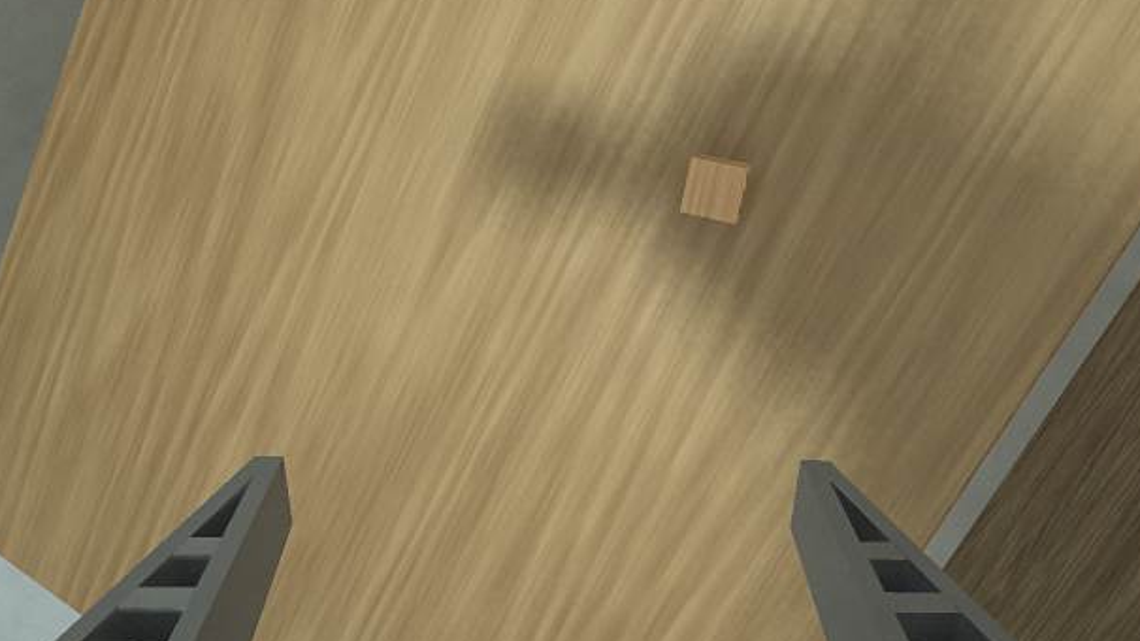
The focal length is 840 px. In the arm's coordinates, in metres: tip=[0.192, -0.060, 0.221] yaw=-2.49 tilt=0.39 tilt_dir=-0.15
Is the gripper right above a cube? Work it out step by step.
Cube: pixel (715, 187)
Where the gripper would land: (711, 217)
Error right in the image: about 0.001 m
Error up in the image: about 0.014 m
Image right, in the arm's axes = (cos(yaw), sin(yaw)) = (cos(-2.49), sin(-2.49)) = (-0.795, -0.606)
Image up, in the arm's axes = (-sin(yaw), cos(yaw)) = (0.606, -0.795)
Move = error right * image right + error up * image up = 0.001 * (-0.795, -0.606) + 0.014 * (0.606, -0.795) = (0.008, -0.012) m
New position = tip + move = (0.192, -0.060) + (0.008, -0.012) = (0.200, -0.072) m
Length of the move = sqrt(0.008^2 + (-0.012)^2) = 0.014 m
Lined up (within 0.02 m)? 0.014 < 0.02, so yes
